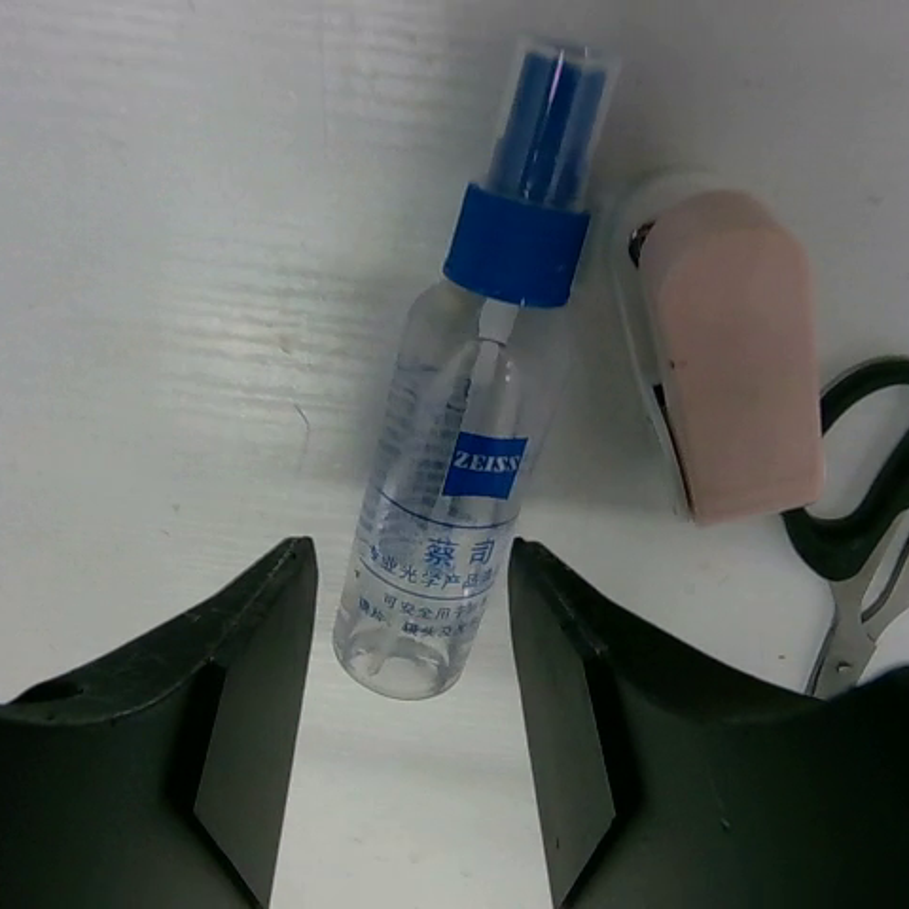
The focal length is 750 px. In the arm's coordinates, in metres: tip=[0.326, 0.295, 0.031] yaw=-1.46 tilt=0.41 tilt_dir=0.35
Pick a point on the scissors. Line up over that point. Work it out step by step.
Scissors: at (908, 493)
Spot straight below the gripper: (408, 555)
Offset right in the image ≈ 0.104 m
Offset up in the image ≈ 0.006 m
Image right, in the arm's axes = (cos(yaw), sin(yaw)) = (cos(-1.46), sin(-1.46)) = (0.111, -0.994)
Image up, in the arm's axes = (-sin(yaw), cos(yaw)) = (0.994, 0.111)
Move = offset right * image right + offset up * image up = 0.104 * (0.111, -0.994) + 0.006 * (0.994, 0.111) = (0.018, -0.103) m
Target = tip + move = (0.326, 0.295) + (0.018, -0.103) = (0.344, 0.192) m
Distance to move = sqrt(0.018^2 + (-0.103)^2) = 0.105 m
Already lined up (within 0.02 m)? 0.105 >= 0.02, so no
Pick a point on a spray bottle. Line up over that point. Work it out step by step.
Spray bottle: at (453, 474)
Spot straight below the gripper: (408, 555)
Offset right in the image ≈ 0.009 m
Offset up in the image ≈ 0.019 m
Image right, in the arm's axes = (cos(yaw), sin(yaw)) = (cos(-1.46), sin(-1.46)) = (0.111, -0.994)
Image up, in the arm's axes = (-sin(yaw), cos(yaw)) = (0.994, 0.111)
Move = offset right * image right + offset up * image up = 0.009 * (0.111, -0.994) + 0.019 * (0.994, 0.111) = (0.020, -0.007) m
Target = tip + move = (0.326, 0.295) + (0.020, -0.007) = (0.346, 0.288) m
Distance to move = sqrt(0.020^2 + (-0.007)^2) = 0.021 m
Already lined up (within 0.02 m)? 0.021 >= 0.02, so no
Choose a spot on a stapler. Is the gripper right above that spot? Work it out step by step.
Stapler: at (737, 379)
Spot straight below the gripper: (408, 555)
Offset right in the image ≈ 0.054 m
Offset up in the image ≈ 0.042 m
Image right, in the arm's axes = (cos(yaw), sin(yaw)) = (cos(-1.46), sin(-1.46)) = (0.111, -0.994)
Image up, in the arm's axes = (-sin(yaw), cos(yaw)) = (0.994, 0.111)
Move = offset right * image right + offset up * image up = 0.054 * (0.111, -0.994) + 0.042 * (0.994, 0.111) = (0.048, -0.049) m
Target = tip + move = (0.326, 0.295) + (0.048, -0.049) = (0.374, 0.246) m
Distance to move = sqrt(0.048^2 + (-0.049)^2) = 0.069 m
Lined up (within 0.02 m)? 0.069 >= 0.02, so no
